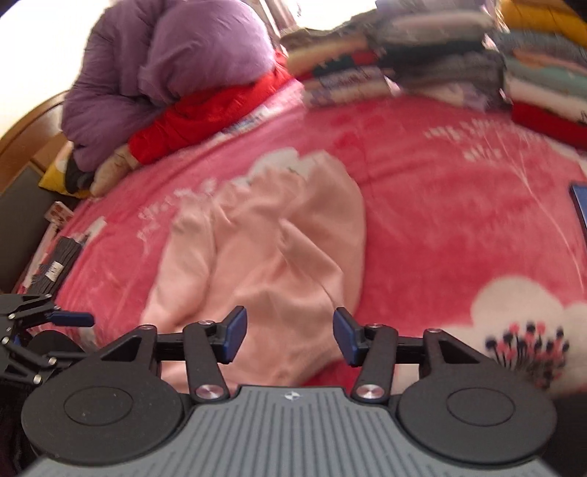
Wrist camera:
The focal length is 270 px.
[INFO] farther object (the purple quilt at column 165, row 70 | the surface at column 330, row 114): The purple quilt at column 165, row 70
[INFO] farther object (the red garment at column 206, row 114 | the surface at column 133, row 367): The red garment at column 206, row 114
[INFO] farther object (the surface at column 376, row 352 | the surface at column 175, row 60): The surface at column 175, row 60
